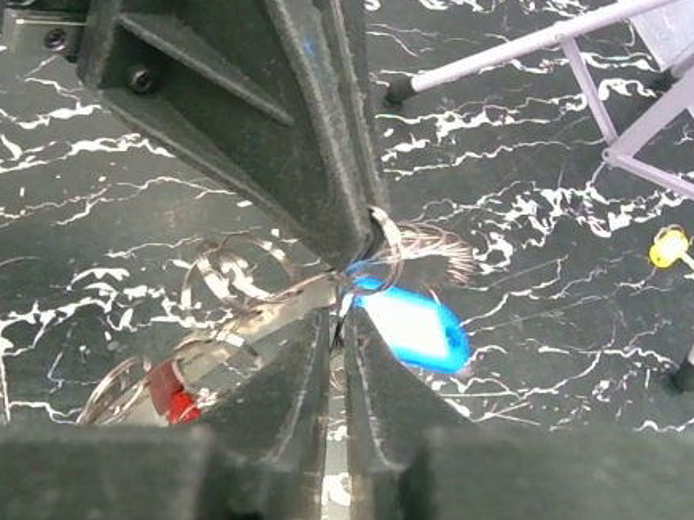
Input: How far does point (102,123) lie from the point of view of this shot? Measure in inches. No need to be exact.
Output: Roughly 19 inches
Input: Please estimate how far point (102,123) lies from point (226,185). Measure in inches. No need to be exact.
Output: Roughly 14 inches
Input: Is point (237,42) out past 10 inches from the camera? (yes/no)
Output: No
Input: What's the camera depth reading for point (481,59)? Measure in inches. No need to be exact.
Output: Roughly 20 inches
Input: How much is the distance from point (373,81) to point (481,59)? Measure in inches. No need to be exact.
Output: Roughly 4 inches
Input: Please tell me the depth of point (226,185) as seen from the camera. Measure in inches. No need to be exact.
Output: Roughly 6 inches
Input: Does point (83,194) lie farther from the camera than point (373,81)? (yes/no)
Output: No
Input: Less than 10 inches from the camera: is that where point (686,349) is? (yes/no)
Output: No
